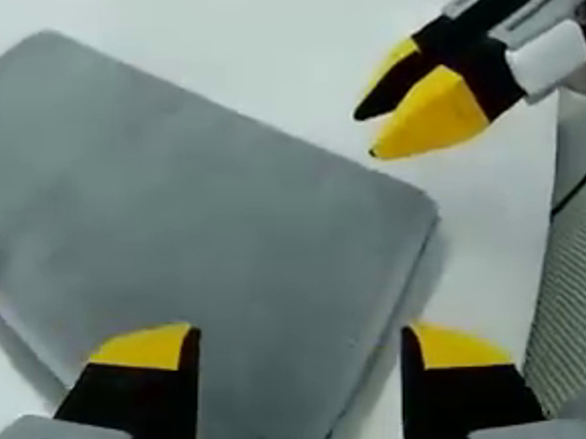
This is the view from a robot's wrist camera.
Which is closer to where the photo was taken from, point x=405, y=35 or point x=19, y=160? -> Point x=19, y=160.
Give the depth of point x=387, y=228 relative to the camera. -> 7.9 inches.
Depth comparison between point x=3, y=250 and point x=218, y=435: which is farther? -> Point x=3, y=250.
What's the depth to point x=262, y=224? -> 8.0 inches.
Estimate the camera's range to point x=540, y=317. -> 7.7 inches.
Now find how far point x=218, y=435 is from point x=387, y=228. -> 4.8 inches.
